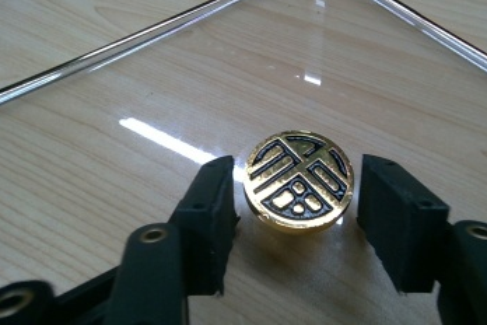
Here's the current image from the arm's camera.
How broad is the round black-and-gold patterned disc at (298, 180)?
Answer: 3.0 centimetres
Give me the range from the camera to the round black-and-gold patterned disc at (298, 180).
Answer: 8.4 centimetres
